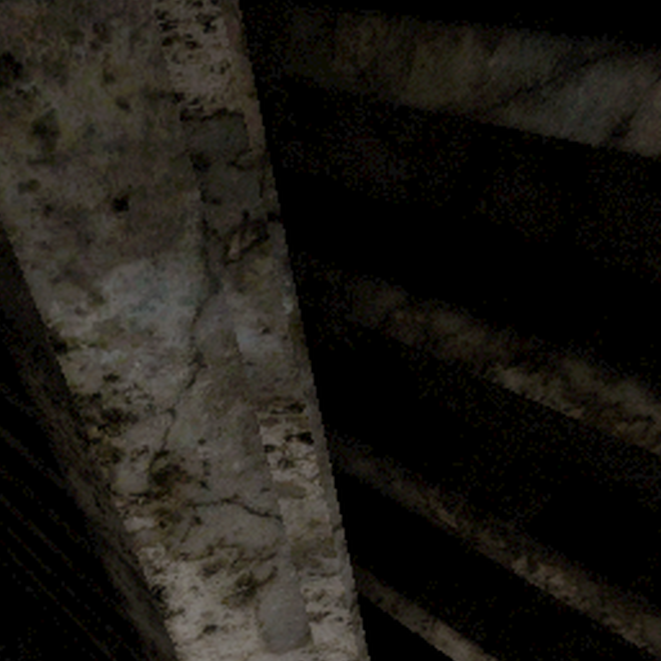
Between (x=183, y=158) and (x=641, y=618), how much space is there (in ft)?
4.02

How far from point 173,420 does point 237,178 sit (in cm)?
52

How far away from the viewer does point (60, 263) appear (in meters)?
1.47

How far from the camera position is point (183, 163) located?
1.46 metres

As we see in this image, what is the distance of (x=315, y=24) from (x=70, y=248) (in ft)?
1.88

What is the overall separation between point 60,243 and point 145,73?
0.32m

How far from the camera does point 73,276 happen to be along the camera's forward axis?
1.48m

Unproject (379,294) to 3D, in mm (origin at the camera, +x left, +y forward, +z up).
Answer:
(-110, 1707, 76)

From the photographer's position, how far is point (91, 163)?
1.40 metres

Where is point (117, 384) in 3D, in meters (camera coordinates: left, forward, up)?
(0.39, 1.61, -0.10)

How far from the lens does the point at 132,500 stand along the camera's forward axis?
1.75 m

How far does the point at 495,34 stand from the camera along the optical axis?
46.7 inches

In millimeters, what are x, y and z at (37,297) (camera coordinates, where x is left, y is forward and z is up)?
(486, 1480, 59)

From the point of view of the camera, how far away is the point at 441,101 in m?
1.33

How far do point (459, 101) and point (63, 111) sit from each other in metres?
0.62

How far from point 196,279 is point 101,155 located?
0.92 feet

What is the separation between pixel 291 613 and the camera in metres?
2.09

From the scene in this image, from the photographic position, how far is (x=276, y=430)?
178 centimetres
